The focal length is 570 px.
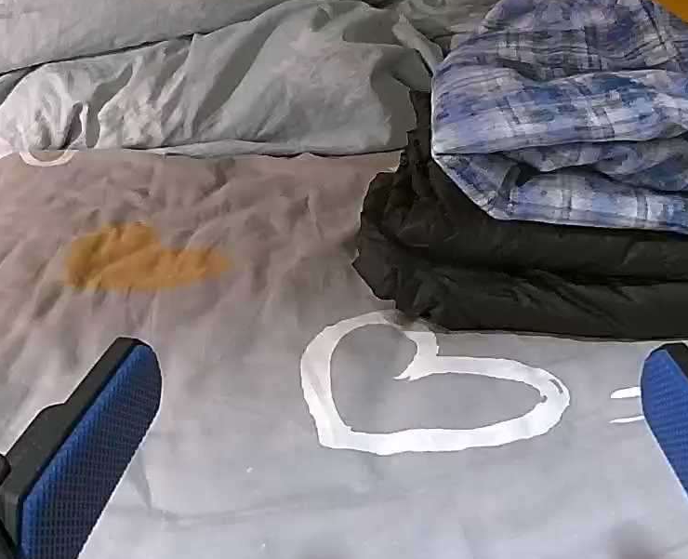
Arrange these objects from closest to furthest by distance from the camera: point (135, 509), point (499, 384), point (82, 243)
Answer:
1. point (135, 509)
2. point (499, 384)
3. point (82, 243)

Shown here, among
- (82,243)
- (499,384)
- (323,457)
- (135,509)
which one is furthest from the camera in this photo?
(82,243)

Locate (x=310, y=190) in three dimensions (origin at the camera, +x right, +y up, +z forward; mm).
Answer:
(-33, 84, 541)

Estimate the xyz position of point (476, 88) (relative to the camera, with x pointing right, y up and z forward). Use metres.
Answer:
(0.069, 0.099, 0.282)

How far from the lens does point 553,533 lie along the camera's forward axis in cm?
19.8

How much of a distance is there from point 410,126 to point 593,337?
16.70 inches

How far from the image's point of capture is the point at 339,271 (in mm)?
403

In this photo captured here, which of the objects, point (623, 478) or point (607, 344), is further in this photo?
point (607, 344)

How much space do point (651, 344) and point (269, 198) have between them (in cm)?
35.7

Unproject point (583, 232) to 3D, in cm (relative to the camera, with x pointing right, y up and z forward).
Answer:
(12.9, 2.2, 29.0)

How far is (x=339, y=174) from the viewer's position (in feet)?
1.888

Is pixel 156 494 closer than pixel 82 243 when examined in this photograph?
Yes

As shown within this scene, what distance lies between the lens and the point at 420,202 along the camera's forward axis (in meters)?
0.313

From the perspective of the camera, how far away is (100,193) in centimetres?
52.4

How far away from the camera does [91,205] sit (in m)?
0.505

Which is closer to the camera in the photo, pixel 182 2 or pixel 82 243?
pixel 82 243

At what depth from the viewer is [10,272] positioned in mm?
390

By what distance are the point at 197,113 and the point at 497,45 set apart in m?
0.391

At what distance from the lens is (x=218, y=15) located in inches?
25.48

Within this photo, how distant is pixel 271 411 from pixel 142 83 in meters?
0.480

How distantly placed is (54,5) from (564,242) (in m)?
0.648

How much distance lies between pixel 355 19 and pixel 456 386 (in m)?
0.527

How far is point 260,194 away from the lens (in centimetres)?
53.3
